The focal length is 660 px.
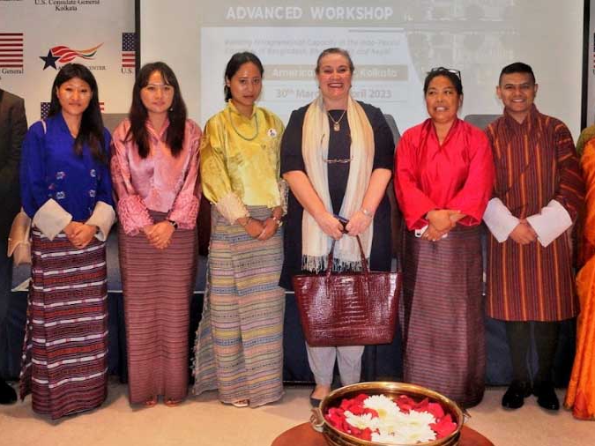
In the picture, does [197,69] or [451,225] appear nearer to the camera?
[451,225]

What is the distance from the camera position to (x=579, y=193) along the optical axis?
9.27 feet

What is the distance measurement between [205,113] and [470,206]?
9.55 ft

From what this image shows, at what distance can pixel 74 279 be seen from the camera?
278 cm

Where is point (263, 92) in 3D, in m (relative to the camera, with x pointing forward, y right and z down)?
(5.01, -0.26, -0.98)

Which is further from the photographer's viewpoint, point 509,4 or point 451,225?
point 509,4

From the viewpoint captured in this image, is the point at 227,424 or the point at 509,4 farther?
the point at 509,4

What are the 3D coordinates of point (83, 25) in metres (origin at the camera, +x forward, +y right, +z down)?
(5.37, -1.74, -1.60)

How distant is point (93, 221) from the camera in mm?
2774

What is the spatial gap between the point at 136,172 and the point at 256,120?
0.56 meters

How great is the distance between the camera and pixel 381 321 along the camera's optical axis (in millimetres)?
2608

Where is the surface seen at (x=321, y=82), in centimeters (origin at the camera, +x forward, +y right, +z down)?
(282, 10, -60)

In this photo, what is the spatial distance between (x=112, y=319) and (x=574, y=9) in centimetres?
397

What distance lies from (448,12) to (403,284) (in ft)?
9.05

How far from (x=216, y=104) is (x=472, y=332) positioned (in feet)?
9.76

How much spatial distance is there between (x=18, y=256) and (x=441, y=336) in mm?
1868

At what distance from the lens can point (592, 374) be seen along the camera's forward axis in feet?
9.19

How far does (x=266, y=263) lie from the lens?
291 centimetres

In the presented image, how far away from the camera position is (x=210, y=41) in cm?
500

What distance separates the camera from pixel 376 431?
1.50 meters

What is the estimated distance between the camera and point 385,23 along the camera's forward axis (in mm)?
4927
